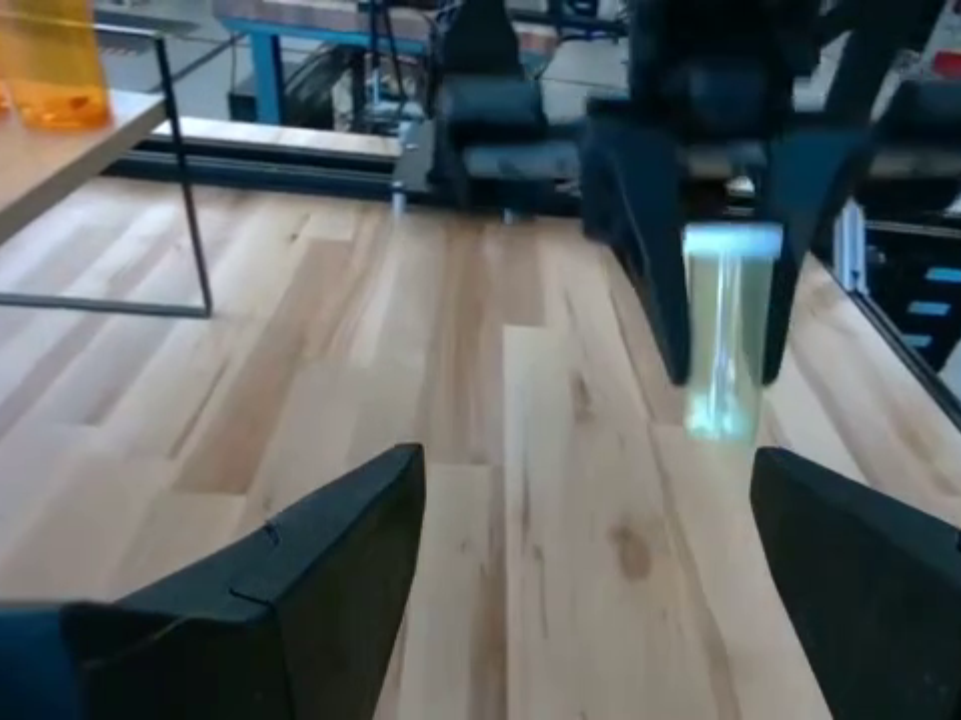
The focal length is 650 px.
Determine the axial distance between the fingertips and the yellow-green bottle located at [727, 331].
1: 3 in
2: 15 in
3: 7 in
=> 1
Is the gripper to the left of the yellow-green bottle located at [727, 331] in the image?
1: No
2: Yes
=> 2
